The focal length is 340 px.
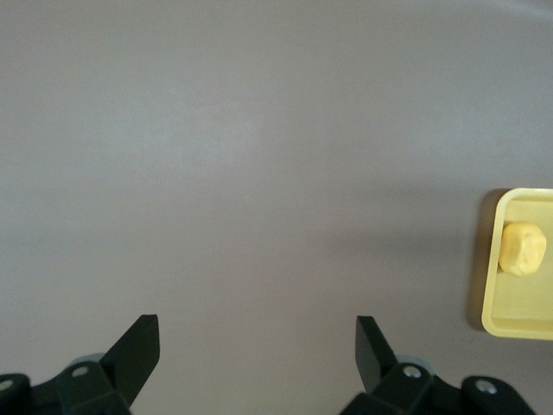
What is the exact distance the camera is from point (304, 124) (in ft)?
1.85

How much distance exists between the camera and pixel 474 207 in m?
0.57

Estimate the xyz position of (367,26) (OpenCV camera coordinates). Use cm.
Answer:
(14.3, -29.8, 53.6)

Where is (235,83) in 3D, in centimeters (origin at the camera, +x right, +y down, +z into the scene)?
(-7.3, -21.4, 56.1)

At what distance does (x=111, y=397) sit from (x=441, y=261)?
60.0cm

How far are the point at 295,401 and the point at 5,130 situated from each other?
732mm

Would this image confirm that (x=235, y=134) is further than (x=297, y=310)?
No

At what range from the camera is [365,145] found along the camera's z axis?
0.56 m

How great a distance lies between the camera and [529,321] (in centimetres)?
59.2

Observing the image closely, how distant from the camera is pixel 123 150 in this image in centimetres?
59.0

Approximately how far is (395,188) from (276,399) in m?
0.46

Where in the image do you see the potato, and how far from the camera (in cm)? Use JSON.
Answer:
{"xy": [523, 248], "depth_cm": 53.0}

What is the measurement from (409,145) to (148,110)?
17.75 inches

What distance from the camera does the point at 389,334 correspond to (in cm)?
60.9

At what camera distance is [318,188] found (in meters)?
0.58

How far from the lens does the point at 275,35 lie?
0.55 m

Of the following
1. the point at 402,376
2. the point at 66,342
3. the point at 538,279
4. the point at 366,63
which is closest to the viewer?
the point at 402,376

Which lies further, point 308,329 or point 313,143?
point 308,329
